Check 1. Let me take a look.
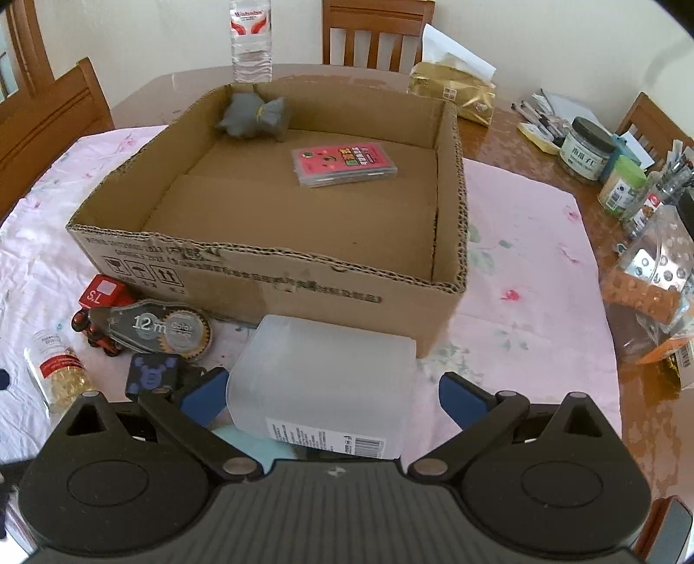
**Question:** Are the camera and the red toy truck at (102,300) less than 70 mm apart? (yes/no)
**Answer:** no

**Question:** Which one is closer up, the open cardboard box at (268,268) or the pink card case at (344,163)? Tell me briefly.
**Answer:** The open cardboard box is nearer.

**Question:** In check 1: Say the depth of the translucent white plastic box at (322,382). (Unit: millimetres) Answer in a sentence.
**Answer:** The translucent white plastic box at (322,382) sits about 135 mm away.

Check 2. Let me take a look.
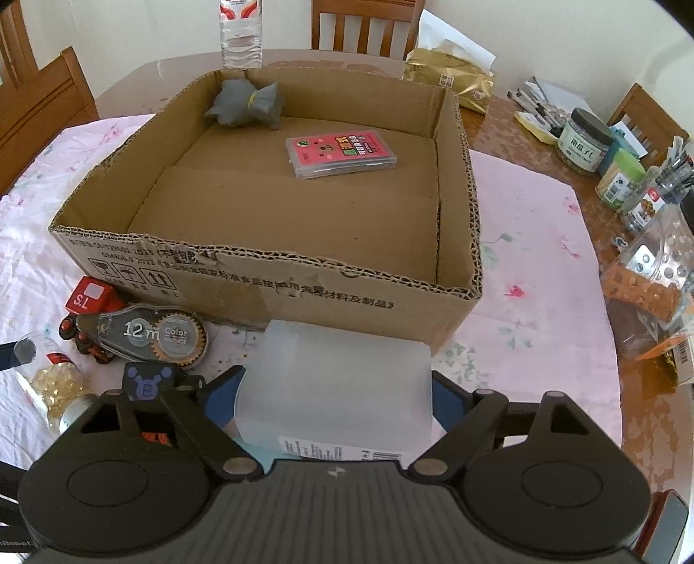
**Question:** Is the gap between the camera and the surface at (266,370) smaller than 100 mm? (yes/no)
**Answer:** no

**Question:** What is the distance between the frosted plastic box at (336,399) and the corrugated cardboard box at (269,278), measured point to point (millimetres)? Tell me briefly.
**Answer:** The distance is about 59 mm.

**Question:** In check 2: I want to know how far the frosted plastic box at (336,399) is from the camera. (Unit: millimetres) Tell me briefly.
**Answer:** That's 127 mm.

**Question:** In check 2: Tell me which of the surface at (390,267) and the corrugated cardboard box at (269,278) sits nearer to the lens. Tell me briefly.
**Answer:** Pretty sure it's the corrugated cardboard box at (269,278).

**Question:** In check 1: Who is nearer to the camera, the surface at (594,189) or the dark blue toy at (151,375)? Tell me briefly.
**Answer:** Pretty sure it's the dark blue toy at (151,375).

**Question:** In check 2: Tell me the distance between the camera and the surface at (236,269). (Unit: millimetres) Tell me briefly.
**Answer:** Maybe 137 mm.

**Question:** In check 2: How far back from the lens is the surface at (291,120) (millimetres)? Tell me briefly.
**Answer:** The depth is 304 mm.

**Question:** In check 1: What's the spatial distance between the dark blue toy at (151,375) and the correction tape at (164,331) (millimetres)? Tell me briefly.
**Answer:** Approximately 32 mm.

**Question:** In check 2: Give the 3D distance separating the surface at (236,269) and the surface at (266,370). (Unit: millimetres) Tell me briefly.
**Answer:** I get 46 mm.

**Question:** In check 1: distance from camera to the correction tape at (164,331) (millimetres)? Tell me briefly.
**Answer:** Depth: 182 mm.

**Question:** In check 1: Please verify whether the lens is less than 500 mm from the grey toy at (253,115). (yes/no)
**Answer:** yes

